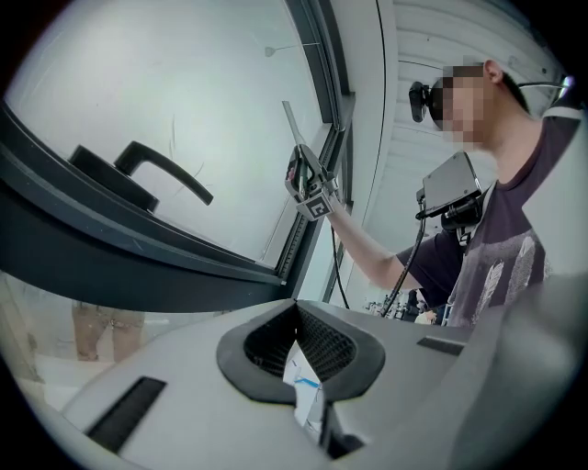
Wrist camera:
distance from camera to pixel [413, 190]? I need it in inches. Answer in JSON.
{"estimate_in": 69.5}
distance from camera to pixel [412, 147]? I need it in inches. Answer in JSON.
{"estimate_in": 47.9}
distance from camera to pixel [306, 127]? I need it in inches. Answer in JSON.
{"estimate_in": 19.1}
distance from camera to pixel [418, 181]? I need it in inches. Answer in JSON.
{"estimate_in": 62.3}
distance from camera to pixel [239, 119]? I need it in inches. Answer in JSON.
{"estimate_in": 9.0}
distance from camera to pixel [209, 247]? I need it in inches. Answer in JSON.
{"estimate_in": 7.5}
